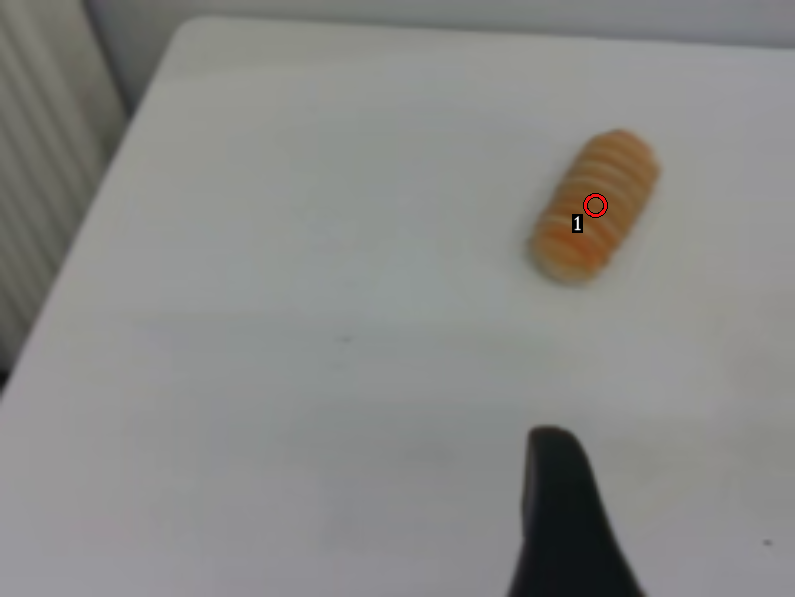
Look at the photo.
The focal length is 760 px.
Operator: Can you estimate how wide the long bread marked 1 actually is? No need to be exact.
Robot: 65 millimetres.
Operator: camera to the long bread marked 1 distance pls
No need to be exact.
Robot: 560 millimetres.
